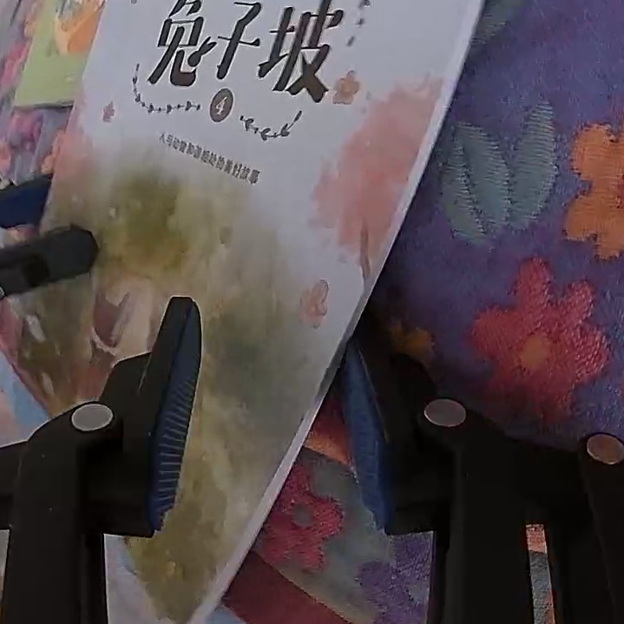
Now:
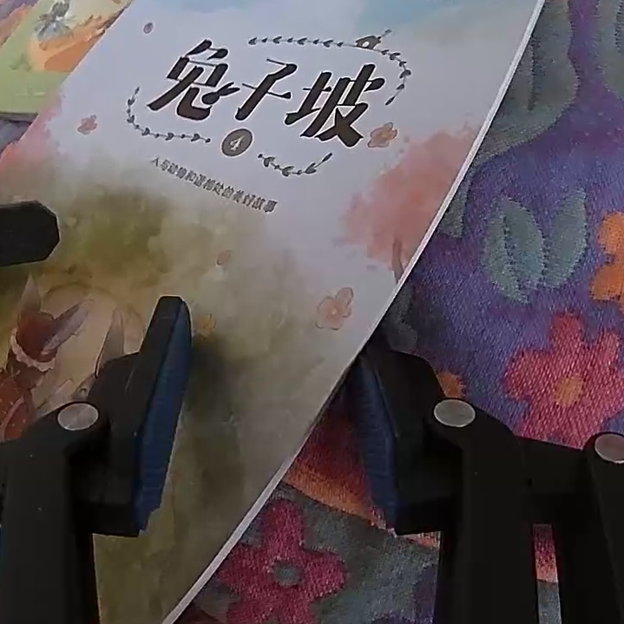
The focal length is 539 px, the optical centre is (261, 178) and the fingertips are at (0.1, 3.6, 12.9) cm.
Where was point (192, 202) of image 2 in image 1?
[195, 176]
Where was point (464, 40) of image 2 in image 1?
out of view
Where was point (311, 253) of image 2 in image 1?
[292, 232]
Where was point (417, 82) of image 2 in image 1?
[376, 15]
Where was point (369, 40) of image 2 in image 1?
out of view
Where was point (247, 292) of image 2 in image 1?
[246, 272]
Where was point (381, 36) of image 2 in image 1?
out of view
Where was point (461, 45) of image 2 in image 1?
out of view
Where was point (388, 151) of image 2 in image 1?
[352, 109]
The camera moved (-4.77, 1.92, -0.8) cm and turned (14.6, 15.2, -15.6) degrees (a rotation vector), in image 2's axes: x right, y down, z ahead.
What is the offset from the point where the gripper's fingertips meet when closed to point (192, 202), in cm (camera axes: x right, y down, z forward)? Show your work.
In image 1: (195, 176)
Lens distortion: small
Corrected for the turn = (195, 176) rotated by (-14.6, -15.2, 15.6) degrees = (22, 279)
Parallax in x = 22 - 192 = -170 px
Pixels from centre = 22 - 261 = -239 px
Depth = (focal length · move right - pixels from centre · move ahead) / parallax = (539 · (-4.77) - (-239) · (-0.8)) / (-170) = (-2571.03 - 191.2) / (-170) = -2762.23 / (-170) = 16.2 cm
Right of the camera = (x - centre x) · depth / focal length = (192 - 261) · 16.2 / 539 = -2.1 cm
Down from the camera = (y - centre y) · depth / focal length = (202 - 178) · 16.2 / 539 = 0.7 cm
Offset = (right, down, depth) - fingertips = (-2.1, 0.7, 16.2) - (0.1, 3.6, 12.9) = (-2.2, -2.9, 3.3) cm
Would closing now pinch that exact spot? no
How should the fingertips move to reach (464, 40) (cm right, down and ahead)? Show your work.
In image 1: out of view, so can't triangulate
Depth by eye ≈ 14.3 cm
Right of the camera ≈ 5.8 cm
Down from the camera ≈ -4.0 cm
Offset = (right, down, depth) - fingertips = (5.8, -4.0, 14.3) - (0.1, 3.6, 12.9) = (5.7, -7.6, 1.4) cm
Would closing now pinch that exact spot? no
